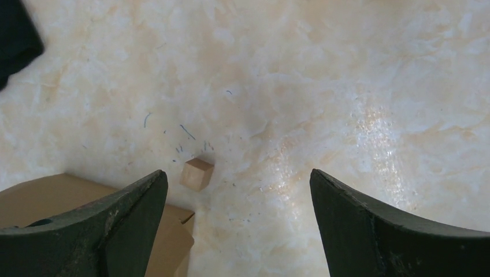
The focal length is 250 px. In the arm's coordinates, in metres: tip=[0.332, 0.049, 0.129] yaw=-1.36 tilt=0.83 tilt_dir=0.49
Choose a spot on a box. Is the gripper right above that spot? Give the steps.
Box: at (43, 197)
Where the gripper would land: (272, 151)
Gap right in the picture ~ -0.234 m
Gap up in the picture ~ -0.052 m
Picture right, in the arm's axes = (cos(yaw), sin(yaw)) = (cos(-1.36), sin(-1.36)) = (0.209, -0.978)
Picture up, in the arm's axes = (-sin(yaw), cos(yaw)) = (0.978, 0.209)
Move = gap right * picture right + gap up * picture up = -0.234 * (0.209, -0.978) + (-0.052) * (0.978, 0.209) = (-0.100, 0.218) m
New position = tip + move = (0.332, 0.049) + (-0.100, 0.218) = (0.232, 0.267) m
Distance to move = sqrt((-0.100)**2 + 0.218**2) = 0.240 m
Lined up (within 0.02 m)? 0.240 >= 0.02, so no
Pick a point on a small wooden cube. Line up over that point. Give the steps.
Small wooden cube: at (198, 168)
Where the gripper would land: (272, 151)
Gap right in the picture ~ -0.071 m
Gap up in the picture ~ -0.017 m
Picture right, in the arm's axes = (cos(yaw), sin(yaw)) = (cos(-1.36), sin(-1.36)) = (0.209, -0.978)
Picture up, in the arm's axes = (-sin(yaw), cos(yaw)) = (0.978, 0.209)
Move = gap right * picture right + gap up * picture up = -0.071 * (0.209, -0.978) + (-0.017) * (0.978, 0.209) = (-0.031, 0.066) m
New position = tip + move = (0.332, 0.049) + (-0.031, 0.066) = (0.301, 0.115) m
Distance to move = sqrt((-0.031)**2 + 0.066**2) = 0.073 m
Already lined up (within 0.02 m)? 0.073 >= 0.02, so no
